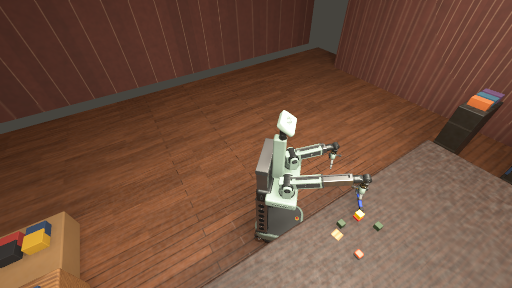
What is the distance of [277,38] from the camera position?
7202mm

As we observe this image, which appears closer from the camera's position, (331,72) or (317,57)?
(331,72)

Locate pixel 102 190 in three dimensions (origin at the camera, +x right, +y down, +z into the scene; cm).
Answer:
(-238.6, 72.3, 334.3)

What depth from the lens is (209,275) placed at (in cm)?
244.2

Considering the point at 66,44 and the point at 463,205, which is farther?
the point at 66,44

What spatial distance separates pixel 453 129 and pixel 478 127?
0.293m

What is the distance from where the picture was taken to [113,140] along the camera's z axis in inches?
165.93

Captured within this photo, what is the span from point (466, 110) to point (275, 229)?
9.044 feet

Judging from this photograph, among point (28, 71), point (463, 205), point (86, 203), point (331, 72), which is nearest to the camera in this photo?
point (463, 205)

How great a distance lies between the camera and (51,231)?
2.506 metres

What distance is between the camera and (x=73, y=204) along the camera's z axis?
3171 millimetres

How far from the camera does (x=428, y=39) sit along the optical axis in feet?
13.936

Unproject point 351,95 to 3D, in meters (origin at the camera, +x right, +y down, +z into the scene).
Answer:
(2.321, -1.179, 5.229)

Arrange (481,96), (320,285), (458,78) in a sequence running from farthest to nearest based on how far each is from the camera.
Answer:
(458,78) → (481,96) → (320,285)

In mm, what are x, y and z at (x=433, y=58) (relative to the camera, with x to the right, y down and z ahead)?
(3542, -1706, 4293)

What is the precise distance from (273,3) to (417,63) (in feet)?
13.985

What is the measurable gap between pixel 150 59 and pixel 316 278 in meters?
6.025

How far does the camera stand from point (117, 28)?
15.947 ft

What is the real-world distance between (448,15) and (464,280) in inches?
178.44

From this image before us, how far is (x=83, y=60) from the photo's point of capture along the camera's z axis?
4868 millimetres

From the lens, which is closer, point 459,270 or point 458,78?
point 459,270

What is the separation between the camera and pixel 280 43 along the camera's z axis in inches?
290.44

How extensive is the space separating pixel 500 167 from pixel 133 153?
621.6 cm
